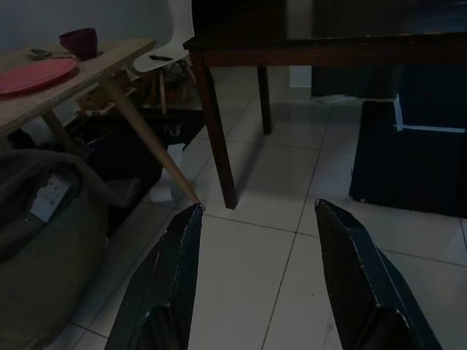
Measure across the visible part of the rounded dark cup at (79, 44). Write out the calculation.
True size ≈ 7.4 cm
Edges: (66, 48), (96, 41)
Size in pixels = sqrt((96 - 66)^2 + (48 - 41)^2) = 31 px
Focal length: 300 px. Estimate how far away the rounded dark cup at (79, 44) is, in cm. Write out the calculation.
Depth = focal length * true size / size in pixels = 300 * 7.4 / 31 = 71.6 cm
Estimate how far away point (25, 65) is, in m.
0.792
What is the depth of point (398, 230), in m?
0.957
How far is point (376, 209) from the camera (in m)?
1.040
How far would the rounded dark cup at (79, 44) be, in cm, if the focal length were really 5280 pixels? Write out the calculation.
Depth = focal length * true size / size in pixels = 5280 * 7.4 / 31 = 1260.4 cm
